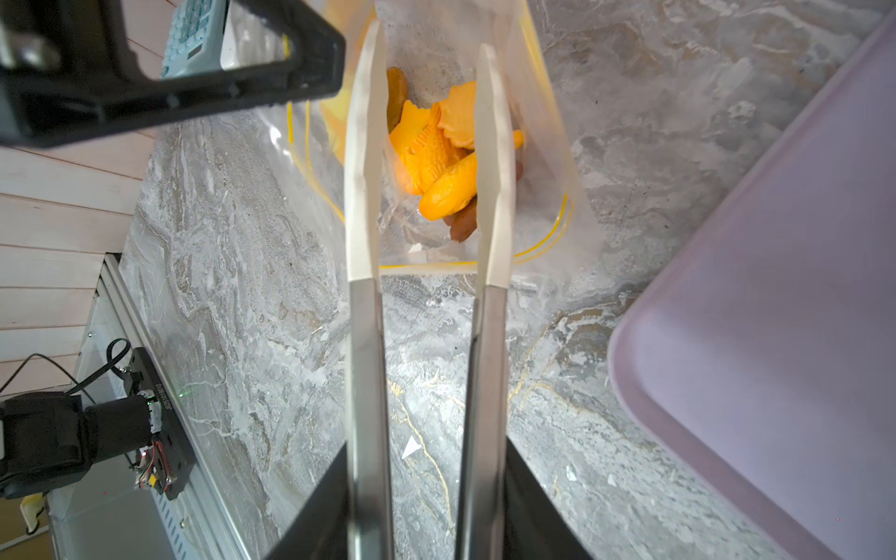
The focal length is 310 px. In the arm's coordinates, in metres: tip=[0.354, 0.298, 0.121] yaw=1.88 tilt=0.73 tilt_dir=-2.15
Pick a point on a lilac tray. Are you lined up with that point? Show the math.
Lilac tray: pixel (754, 343)
Where the gripper would land if lowered vertically: (527, 382)
Offset right in the image: about 0.098 m
Offset up in the image: about 0.027 m
Image right, in the arm's axes = (cos(yaw), sin(yaw)) = (cos(1.88), sin(1.88)) = (-0.304, 0.953)
Image up, in the arm's axes = (-sin(yaw), cos(yaw)) = (-0.953, -0.304)
Move = offset right * image right + offset up * image up = 0.098 * (-0.304, 0.953) + 0.027 * (-0.953, -0.304) = (-0.056, 0.085) m
New position = tip + move = (0.354, 0.298) + (-0.056, 0.085) = (0.298, 0.383) m
Length of the move = sqrt((-0.056)^2 + 0.085^2) = 0.102 m
Lined up (within 0.02 m)? 0.102 >= 0.02, so no
